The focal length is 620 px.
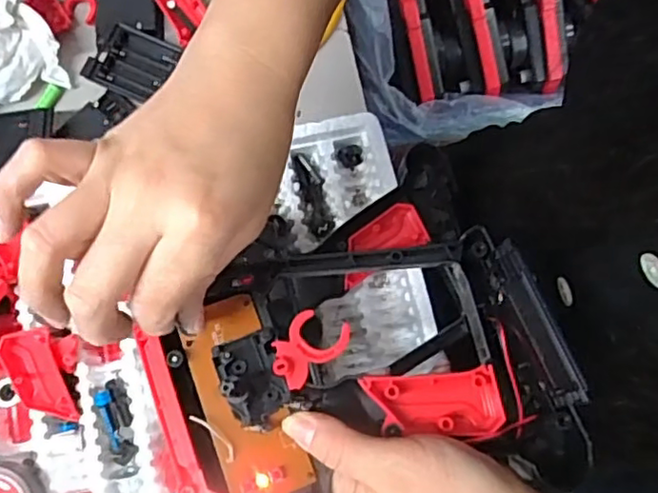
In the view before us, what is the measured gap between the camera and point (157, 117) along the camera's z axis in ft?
0.826

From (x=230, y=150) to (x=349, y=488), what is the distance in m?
0.160

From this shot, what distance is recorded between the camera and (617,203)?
0.269 metres

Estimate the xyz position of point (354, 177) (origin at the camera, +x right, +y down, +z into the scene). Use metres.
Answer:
(0.020, -0.053, 0.476)

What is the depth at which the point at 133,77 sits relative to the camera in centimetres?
48.6

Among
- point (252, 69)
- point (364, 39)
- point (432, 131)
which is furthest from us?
point (432, 131)

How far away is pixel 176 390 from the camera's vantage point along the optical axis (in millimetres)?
300

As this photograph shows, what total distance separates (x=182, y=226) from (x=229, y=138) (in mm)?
42

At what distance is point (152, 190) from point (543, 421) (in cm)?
22.3

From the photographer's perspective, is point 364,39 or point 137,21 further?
point 364,39

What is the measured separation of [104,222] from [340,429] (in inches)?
5.47

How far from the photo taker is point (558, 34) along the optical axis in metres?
0.729

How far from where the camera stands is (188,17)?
0.503 meters

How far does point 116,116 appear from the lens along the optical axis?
1.564ft

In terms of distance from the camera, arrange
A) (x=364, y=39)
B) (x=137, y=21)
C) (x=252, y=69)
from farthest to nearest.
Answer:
(x=364, y=39)
(x=137, y=21)
(x=252, y=69)

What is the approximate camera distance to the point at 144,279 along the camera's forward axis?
0.238m

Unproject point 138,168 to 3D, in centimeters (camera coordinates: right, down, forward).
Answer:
(-7.2, -2.9, 23.3)

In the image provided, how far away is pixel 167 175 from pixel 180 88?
0.163ft

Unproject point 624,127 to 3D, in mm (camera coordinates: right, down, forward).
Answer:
(124, -50, 262)

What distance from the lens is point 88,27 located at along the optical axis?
1.655 ft

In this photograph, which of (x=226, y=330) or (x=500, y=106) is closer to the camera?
(x=226, y=330)

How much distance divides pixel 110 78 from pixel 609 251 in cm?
37.6
